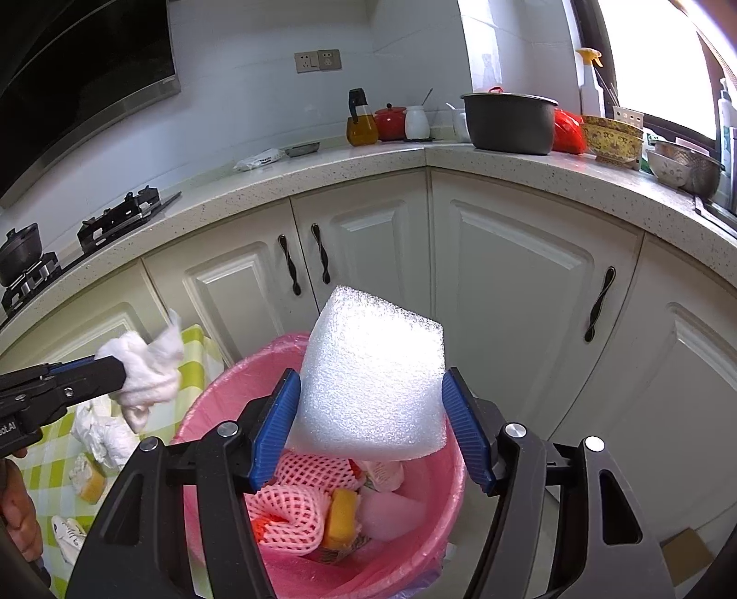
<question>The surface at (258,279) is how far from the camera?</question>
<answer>510 mm.</answer>
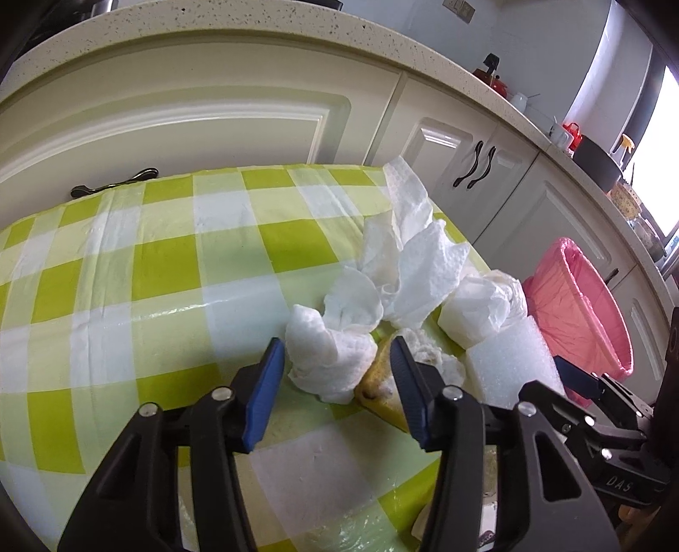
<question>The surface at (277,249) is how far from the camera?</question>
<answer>212 mm.</answer>
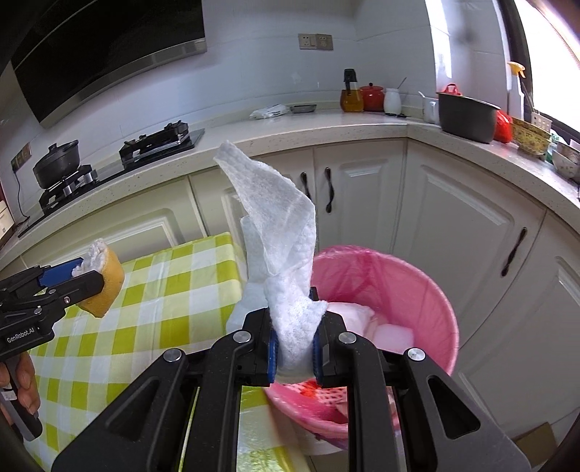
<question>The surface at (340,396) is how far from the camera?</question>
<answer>232 mm.</answer>
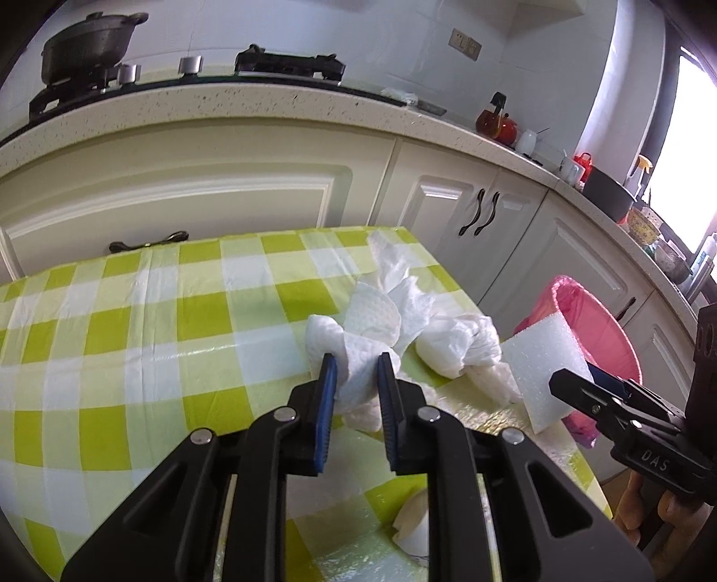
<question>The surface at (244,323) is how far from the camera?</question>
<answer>254 mm.</answer>
